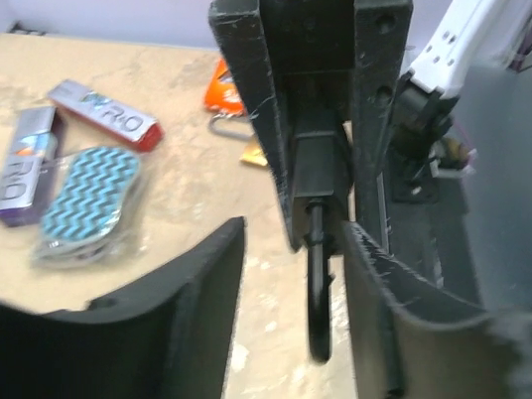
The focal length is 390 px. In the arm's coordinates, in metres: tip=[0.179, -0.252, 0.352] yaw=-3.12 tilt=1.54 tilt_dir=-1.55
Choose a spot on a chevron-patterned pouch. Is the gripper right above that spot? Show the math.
Chevron-patterned pouch: pixel (79, 221)
Where the gripper would land: (296, 391)
Offset right in the picture ≈ -0.260 m
Offset up in the picture ≈ 0.164 m
Picture right, in the arm's axes = (cos(yaw), sin(yaw)) = (cos(-3.12), sin(-3.12)) = (-1.000, -0.022)
Picture up, in the arm's axes = (-sin(yaw), cos(yaw)) = (0.022, -1.000)
Move = offset right × picture right + offset up × picture up = -0.260 × (-1.000, -0.022) + 0.164 × (0.022, -1.000) = (0.264, -0.158) m
Goal = tip + move = (0.179, -0.252) + (0.264, -0.158) = (0.443, -0.410) m
Distance to move = √(0.264² + (-0.158)²) = 0.308 m
Lined up (within 0.02 m)? 0.308 ≥ 0.02, so no
